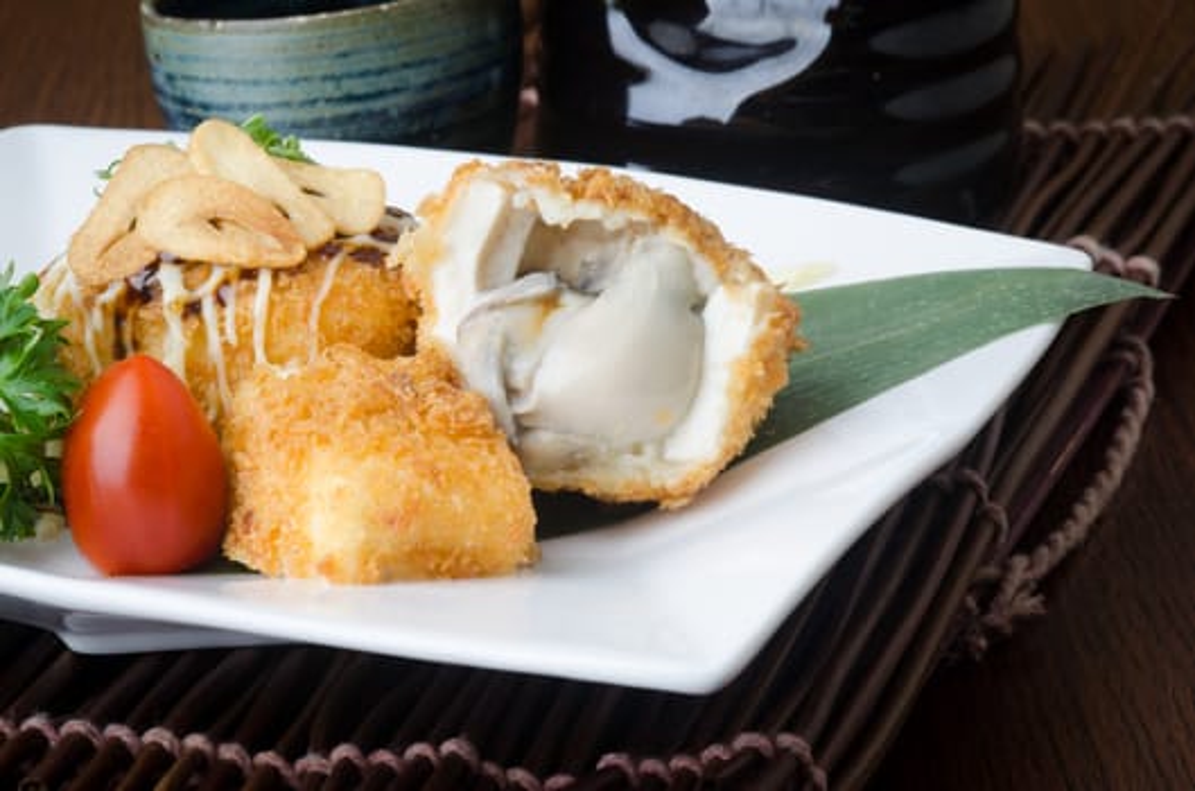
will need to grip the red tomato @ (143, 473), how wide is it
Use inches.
0.8
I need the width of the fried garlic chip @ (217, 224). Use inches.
0.5
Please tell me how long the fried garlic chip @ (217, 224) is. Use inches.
1.0
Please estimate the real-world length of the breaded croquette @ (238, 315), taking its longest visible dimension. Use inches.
2.0
